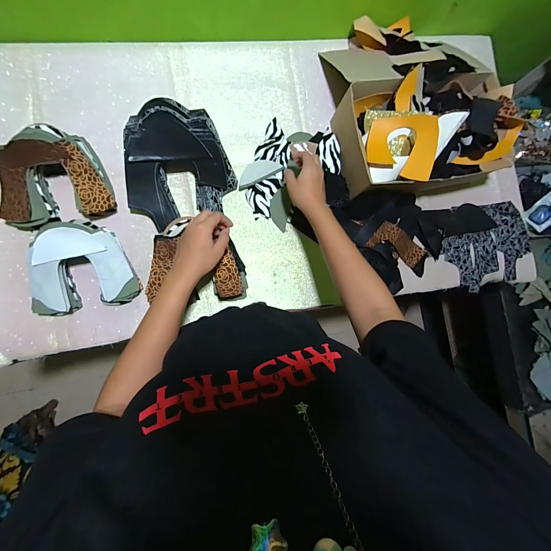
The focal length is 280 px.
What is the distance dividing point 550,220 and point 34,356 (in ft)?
3.98

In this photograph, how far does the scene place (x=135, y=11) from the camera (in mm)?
525

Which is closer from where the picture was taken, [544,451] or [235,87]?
[235,87]

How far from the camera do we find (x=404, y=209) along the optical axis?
2.053ft

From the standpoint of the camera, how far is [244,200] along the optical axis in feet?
1.91

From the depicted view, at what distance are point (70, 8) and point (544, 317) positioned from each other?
1.30 m

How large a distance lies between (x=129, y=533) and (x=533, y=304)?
1.03 metres

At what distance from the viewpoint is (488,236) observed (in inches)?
25.51

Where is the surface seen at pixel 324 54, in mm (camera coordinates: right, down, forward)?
(110, -494, 620)

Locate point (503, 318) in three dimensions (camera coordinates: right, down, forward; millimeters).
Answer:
(642, 120, 781)

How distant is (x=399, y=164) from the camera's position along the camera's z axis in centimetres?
52.2

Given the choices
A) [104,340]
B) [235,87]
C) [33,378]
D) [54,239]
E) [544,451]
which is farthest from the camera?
[33,378]

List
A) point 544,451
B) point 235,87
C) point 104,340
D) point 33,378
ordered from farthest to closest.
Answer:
point 33,378 > point 544,451 > point 235,87 > point 104,340

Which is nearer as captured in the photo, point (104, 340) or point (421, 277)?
point (104, 340)

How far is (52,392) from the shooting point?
1.15m

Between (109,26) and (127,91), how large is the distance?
0.12 m

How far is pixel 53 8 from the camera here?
50.7 cm

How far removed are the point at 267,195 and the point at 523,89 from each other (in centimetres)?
85.2

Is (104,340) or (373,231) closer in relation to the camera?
(104,340)

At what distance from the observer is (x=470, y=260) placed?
25.10 inches

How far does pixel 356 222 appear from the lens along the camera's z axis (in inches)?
23.63

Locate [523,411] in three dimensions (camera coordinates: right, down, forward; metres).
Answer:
(0.675, 0.370, 0.754)

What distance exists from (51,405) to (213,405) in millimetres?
1265
